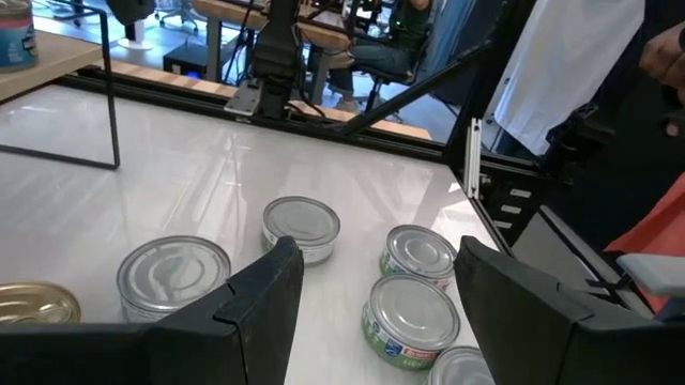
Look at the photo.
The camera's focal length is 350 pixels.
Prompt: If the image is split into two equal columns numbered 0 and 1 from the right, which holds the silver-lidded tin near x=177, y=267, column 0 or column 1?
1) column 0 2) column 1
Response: 2) column 1

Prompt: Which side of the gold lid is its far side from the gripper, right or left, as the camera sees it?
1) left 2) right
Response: 1) left

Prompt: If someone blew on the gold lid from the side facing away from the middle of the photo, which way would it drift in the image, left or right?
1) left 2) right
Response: 2) right

